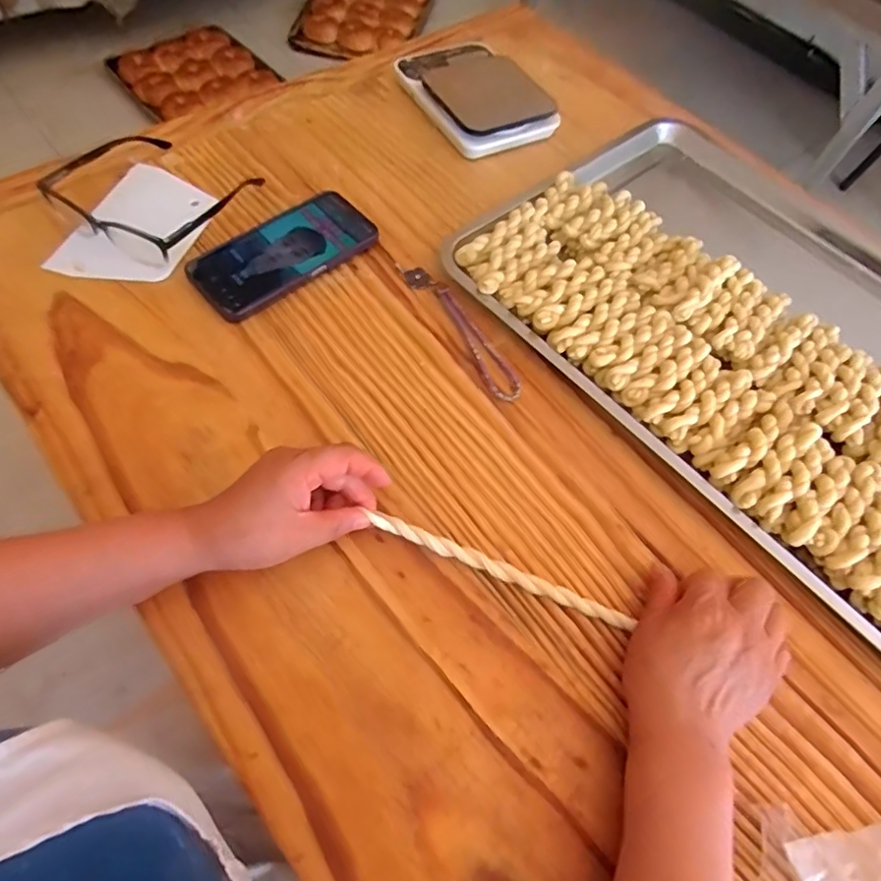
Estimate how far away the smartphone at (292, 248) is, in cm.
49.9
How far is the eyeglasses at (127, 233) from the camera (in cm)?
50.3
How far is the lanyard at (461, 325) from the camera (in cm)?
47.9
